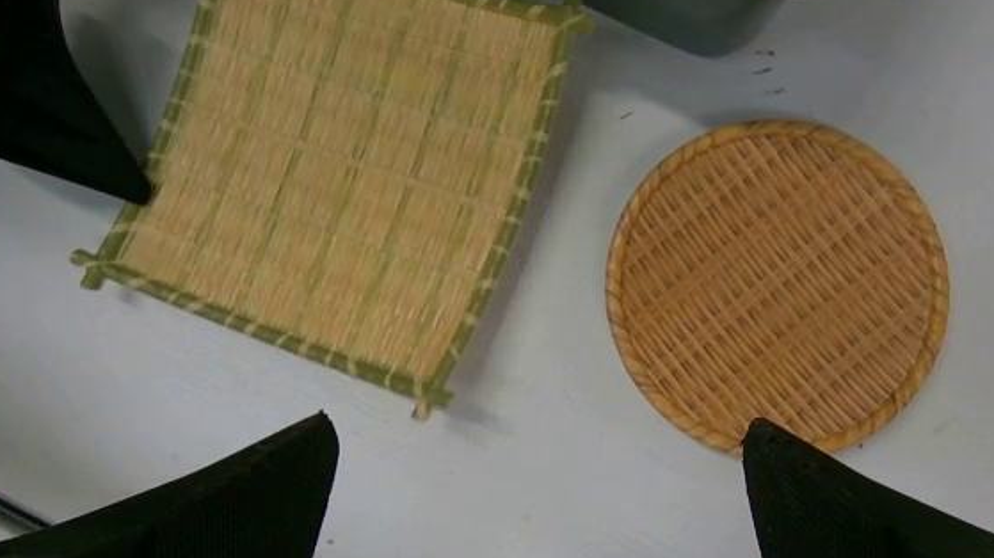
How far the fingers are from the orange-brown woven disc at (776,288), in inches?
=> 10.1 inches
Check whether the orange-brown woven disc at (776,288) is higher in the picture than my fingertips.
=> yes
